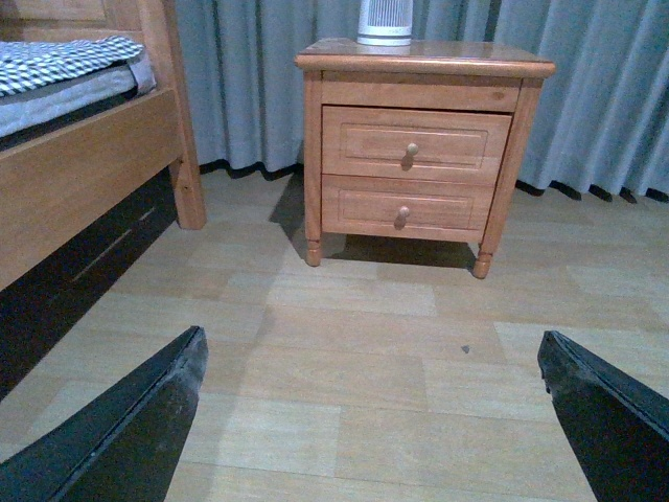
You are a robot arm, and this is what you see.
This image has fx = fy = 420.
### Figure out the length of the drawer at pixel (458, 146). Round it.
Roughly 14 inches.

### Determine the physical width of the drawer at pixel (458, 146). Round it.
My estimate is 5 inches.

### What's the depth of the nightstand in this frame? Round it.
Maybe 32 inches.

